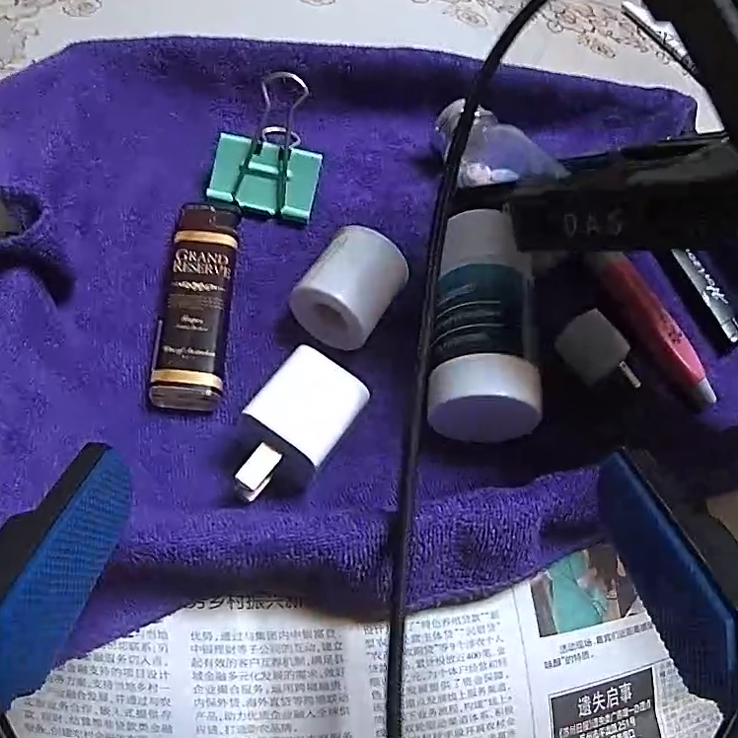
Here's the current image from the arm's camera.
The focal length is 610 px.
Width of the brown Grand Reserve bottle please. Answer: About 2.2 cm.
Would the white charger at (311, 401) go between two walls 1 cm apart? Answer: No.
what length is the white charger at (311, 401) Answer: About 4.6 cm.
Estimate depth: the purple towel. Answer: About 22.8 cm.
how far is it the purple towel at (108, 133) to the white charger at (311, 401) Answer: About 14.5 cm.
